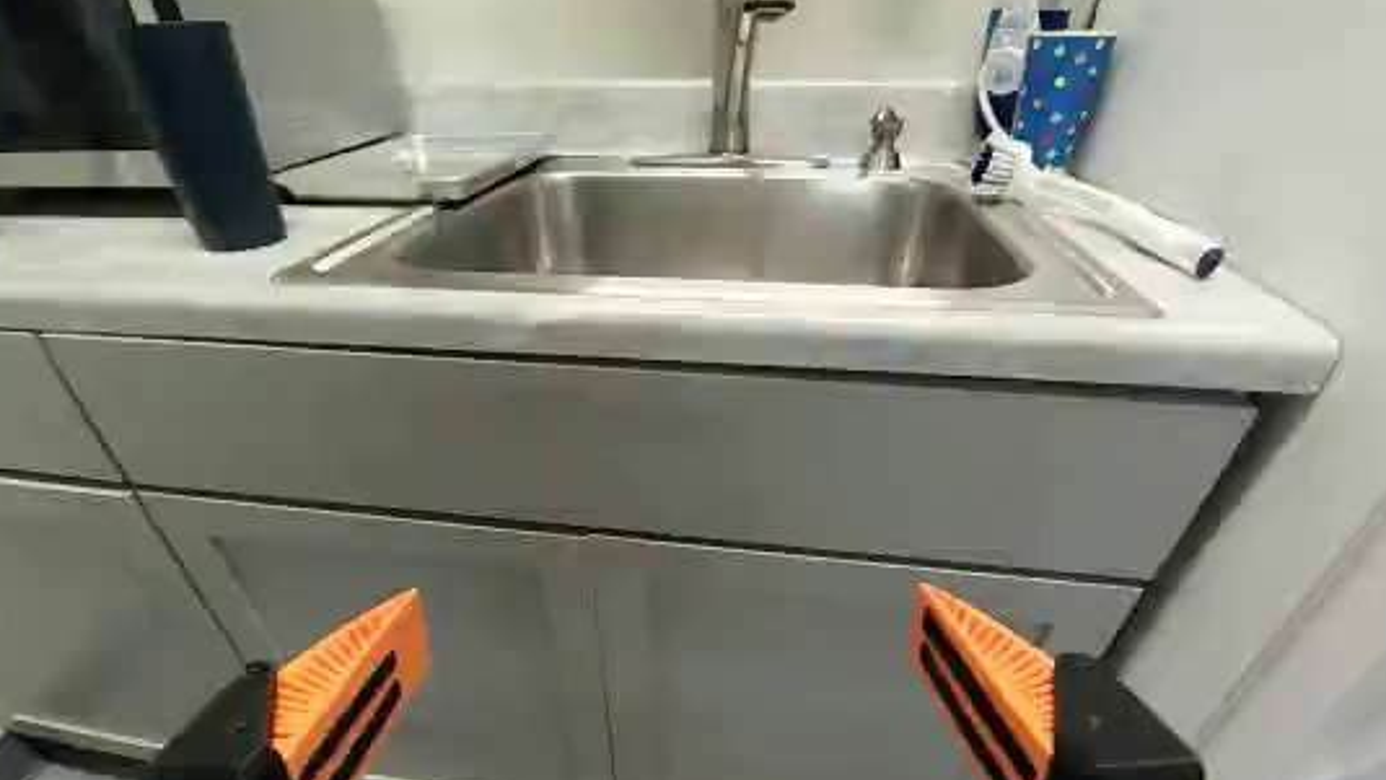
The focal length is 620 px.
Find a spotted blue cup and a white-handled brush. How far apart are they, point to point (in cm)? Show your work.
Spotted blue cup: at (1068, 60), depth: about 64.1 cm
White-handled brush: at (1006, 172), depth: about 60.2 cm
Offset across the image: about 16.6 cm
Depth offset = 64.1 - 60.2 = 3.9 cm
Straight-line distance = sqrt(offset across the image^2 + depth offset^2) = sqrt(16.6^2 + 3.9^2) = 17.1 cm
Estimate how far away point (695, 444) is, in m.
0.462
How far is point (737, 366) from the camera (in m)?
0.426
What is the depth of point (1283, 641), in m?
0.382
